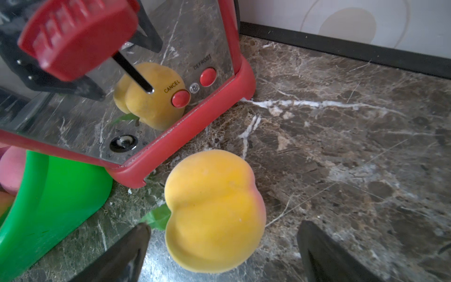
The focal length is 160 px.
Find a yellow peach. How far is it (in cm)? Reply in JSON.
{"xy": [215, 227], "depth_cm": 9.5}
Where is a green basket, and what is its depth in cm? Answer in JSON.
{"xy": [64, 190], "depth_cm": 14.8}
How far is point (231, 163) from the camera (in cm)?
11.3
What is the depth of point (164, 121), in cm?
13.6
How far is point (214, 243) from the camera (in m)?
0.095
